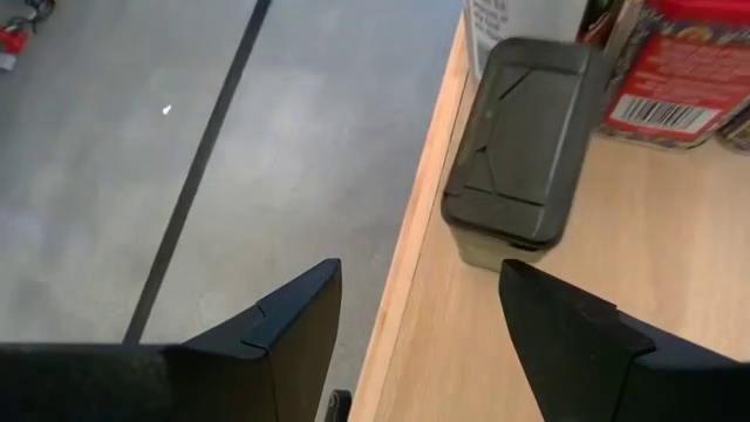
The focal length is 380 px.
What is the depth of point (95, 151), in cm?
162.7
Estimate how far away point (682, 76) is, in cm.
12.1
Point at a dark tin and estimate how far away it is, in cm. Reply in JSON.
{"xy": [517, 140], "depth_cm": 9.7}
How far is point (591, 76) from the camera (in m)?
0.098
